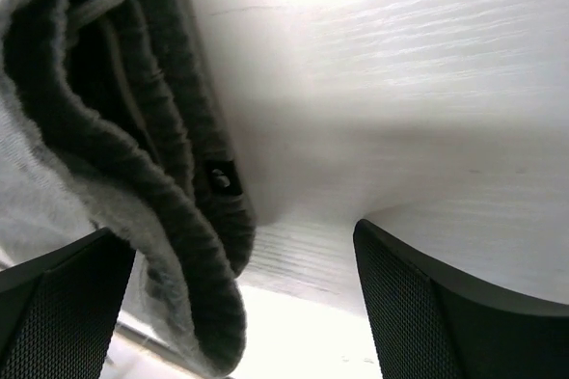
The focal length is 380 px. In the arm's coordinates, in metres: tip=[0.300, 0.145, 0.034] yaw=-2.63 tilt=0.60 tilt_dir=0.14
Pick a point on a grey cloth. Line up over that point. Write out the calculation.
Grey cloth: at (74, 135)
Going straight down, the gripper lands at: (244, 224)
Offset right in the image ≈ -0.036 m
Offset up in the image ≈ 0.046 m
Image right, in the arm's axes = (cos(yaw), sin(yaw)) = (cos(-2.63), sin(-2.63)) = (-0.872, -0.490)
Image up, in the arm's axes = (-sin(yaw), cos(yaw)) = (0.490, -0.872)
Move = offset right × image right + offset up × image up = -0.036 × (-0.872, -0.490) + 0.046 × (0.490, -0.872) = (0.054, -0.022) m
New position = tip + move = (0.300, 0.145) + (0.054, -0.022) = (0.354, 0.123) m
Distance to move = √(0.054² + (-0.022)²) = 0.058 m
Already lined up (within 0.02 m)? 0.058 ≥ 0.02, so no
